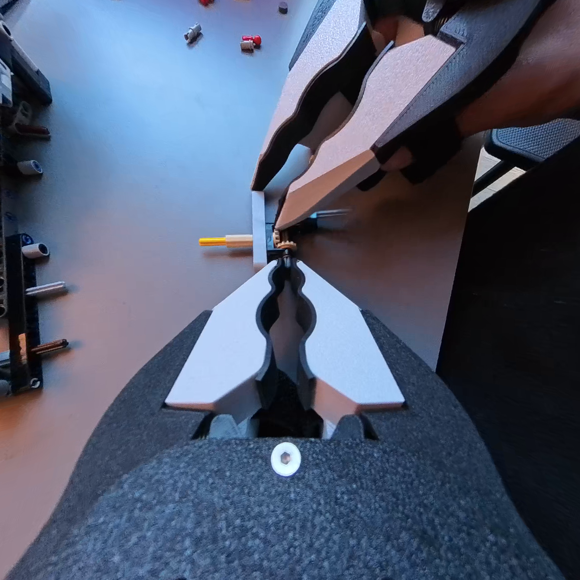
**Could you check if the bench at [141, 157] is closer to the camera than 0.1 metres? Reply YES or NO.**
NO

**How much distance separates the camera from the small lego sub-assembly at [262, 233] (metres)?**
0.148 metres

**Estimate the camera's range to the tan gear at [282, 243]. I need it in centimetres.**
14.8 centimetres

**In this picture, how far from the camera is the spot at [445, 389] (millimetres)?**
68 millimetres

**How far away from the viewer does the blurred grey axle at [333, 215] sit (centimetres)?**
16.4 centimetres

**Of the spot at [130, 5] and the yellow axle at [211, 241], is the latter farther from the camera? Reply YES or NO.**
NO

